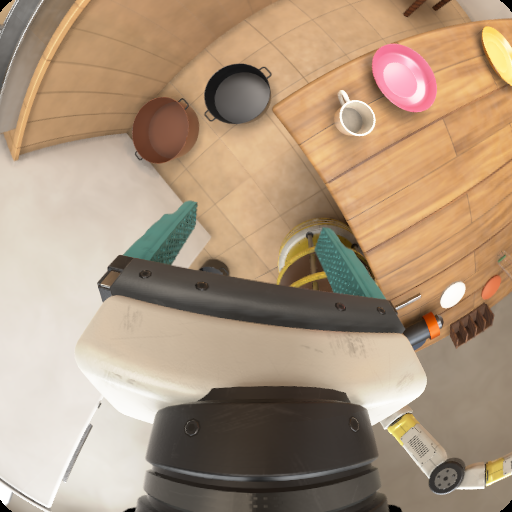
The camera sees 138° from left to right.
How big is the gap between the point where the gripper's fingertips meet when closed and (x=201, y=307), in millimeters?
131

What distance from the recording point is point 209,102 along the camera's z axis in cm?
102.4

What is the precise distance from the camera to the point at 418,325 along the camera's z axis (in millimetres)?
671

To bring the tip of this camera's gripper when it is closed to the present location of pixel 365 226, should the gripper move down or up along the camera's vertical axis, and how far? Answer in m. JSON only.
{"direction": "up", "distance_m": 0.063}

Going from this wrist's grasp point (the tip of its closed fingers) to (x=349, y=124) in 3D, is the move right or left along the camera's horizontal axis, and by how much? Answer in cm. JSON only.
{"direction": "right", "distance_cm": 24.0}

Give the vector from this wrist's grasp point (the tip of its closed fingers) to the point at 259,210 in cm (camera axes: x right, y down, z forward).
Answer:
(2.1, -28.5, 125.0)

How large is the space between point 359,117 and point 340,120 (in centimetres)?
11.0

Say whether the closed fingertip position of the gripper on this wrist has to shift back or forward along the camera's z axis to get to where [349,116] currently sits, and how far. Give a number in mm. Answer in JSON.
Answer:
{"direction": "forward", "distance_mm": 248}

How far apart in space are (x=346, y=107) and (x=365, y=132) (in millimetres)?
104

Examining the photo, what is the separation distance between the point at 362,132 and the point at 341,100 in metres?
0.098

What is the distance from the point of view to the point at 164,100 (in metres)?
1.033

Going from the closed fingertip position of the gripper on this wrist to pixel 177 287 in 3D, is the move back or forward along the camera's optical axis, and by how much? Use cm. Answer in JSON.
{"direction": "back", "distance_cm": 11.8}

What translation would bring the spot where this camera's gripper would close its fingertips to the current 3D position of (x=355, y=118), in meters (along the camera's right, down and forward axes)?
(0.255, -0.331, 0.247)

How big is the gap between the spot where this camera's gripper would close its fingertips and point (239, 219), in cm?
133.5

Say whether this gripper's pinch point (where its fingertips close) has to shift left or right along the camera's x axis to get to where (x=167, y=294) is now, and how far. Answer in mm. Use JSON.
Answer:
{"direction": "left", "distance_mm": 30}

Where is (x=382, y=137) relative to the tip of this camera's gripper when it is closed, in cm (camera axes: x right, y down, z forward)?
(33.9, -29.4, 26.0)

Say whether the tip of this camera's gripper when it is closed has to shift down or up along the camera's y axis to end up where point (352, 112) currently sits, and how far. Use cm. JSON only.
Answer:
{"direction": "up", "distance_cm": 34.5}

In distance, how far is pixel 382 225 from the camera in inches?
22.46

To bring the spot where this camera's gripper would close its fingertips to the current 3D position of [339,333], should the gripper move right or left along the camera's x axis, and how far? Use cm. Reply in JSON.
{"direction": "right", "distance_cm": 2.4}

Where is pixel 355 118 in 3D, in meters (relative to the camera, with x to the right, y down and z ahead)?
(0.258, -0.357, 0.431)
